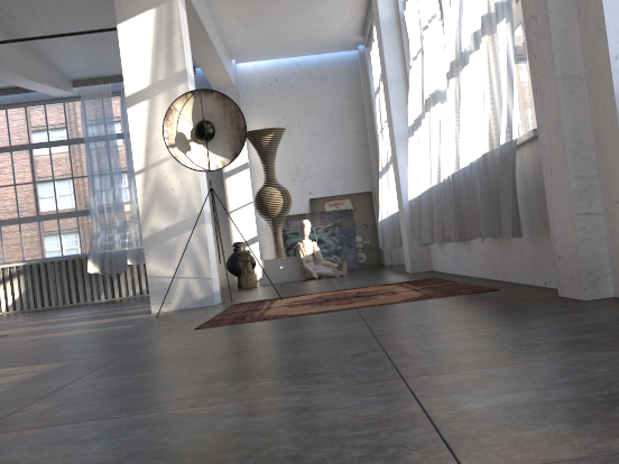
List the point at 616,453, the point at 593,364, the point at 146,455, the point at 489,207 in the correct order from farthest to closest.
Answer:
the point at 489,207, the point at 593,364, the point at 146,455, the point at 616,453

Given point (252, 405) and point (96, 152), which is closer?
point (252, 405)

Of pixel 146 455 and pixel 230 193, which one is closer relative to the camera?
pixel 146 455

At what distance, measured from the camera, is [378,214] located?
1789cm

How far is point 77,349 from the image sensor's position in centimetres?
544

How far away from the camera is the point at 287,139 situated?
18.2m

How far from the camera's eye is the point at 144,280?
1784cm

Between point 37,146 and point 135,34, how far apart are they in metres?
9.51

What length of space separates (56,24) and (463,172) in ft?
29.2

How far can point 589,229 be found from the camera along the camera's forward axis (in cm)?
423

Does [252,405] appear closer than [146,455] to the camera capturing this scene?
No

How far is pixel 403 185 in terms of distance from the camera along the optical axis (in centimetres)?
1134

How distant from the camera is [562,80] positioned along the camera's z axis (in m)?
4.25

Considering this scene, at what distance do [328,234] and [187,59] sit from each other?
876 cm

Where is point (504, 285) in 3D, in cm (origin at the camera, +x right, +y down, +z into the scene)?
(125, 34, 628)

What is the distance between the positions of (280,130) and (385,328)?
11034 mm

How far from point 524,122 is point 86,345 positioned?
2.92 m

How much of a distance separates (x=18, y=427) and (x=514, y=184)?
3.57m

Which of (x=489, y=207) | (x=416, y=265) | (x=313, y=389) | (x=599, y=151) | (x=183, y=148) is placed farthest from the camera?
(x=416, y=265)

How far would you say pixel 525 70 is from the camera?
588cm

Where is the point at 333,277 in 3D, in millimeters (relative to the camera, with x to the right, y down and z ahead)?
(347, 640, 14028)

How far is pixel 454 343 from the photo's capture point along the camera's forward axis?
3.20 m

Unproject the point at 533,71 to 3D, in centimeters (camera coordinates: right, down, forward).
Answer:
(106, -77, 466)
